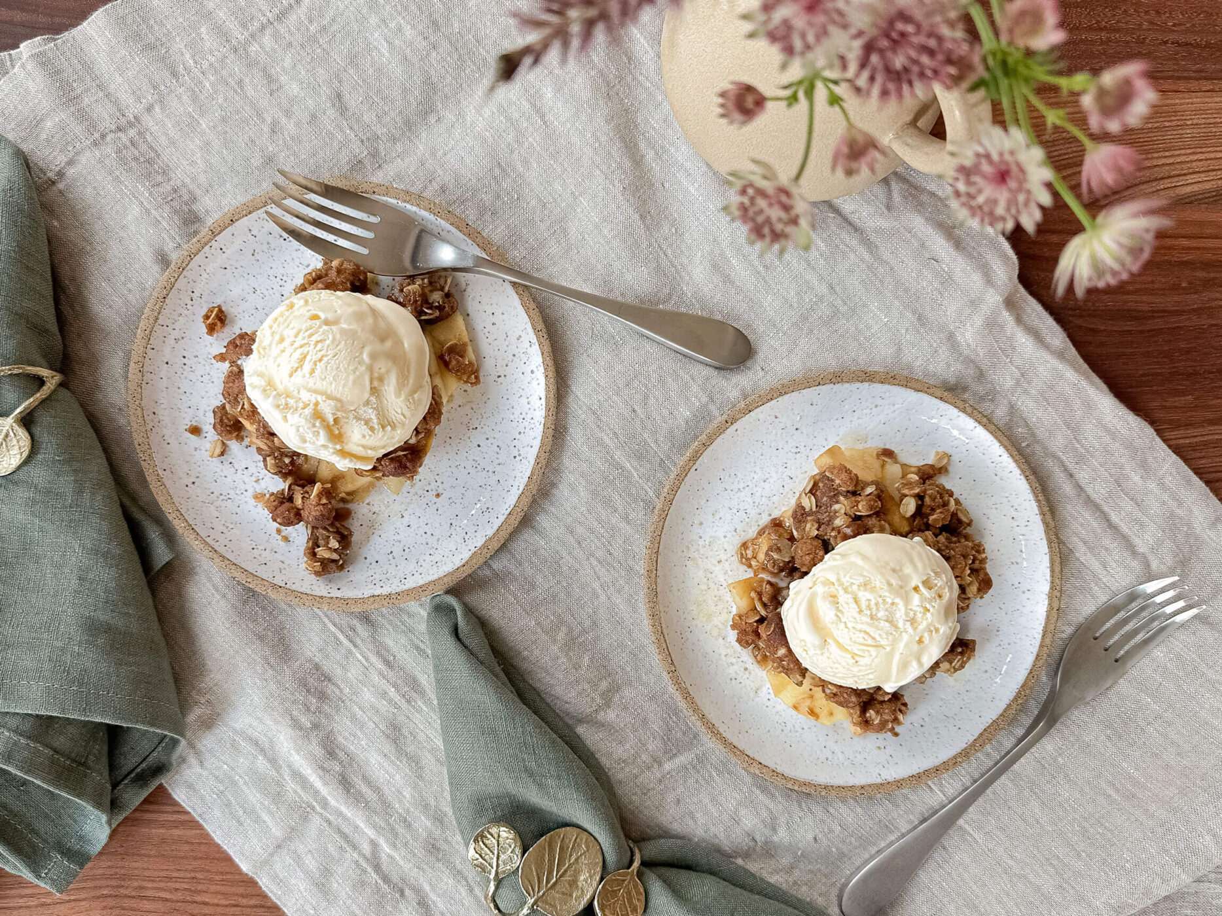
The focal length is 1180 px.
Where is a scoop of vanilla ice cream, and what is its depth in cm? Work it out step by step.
Position in the image: (341, 375)
Edges: (256, 348), (427, 404)
Span in the image = √((427 − 256)² + (404 − 348)²) = 180 px
Actual span ≈ 6.5 cm
Depth = focal length × actual span / span in the image = 1180 × 6.5 / 180 = 42.6 cm
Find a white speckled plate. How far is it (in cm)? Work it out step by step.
Position in the image: (386, 522)
Edges: (133, 353), (533, 489)
Span in the image = √((533 − 133)² + (489 − 353)²) = 422 px
Actual span ≈ 16.6 cm
Depth = focal length × actual span / span in the image = 1180 × 16.6 / 422 = 46.4 cm
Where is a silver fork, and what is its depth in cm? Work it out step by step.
Position in the image: (432, 253)
Edges: (279, 201), (748, 352)
Span in the image = √((748 − 279)² + (352 − 201)²) = 493 px
Actual span ≈ 18.7 cm
Depth = focal length × actual span / span in the image = 1180 × 18.7 / 493 = 44.8 cm
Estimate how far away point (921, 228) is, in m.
0.460
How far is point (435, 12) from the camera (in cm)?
46.4
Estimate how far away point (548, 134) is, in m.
0.468
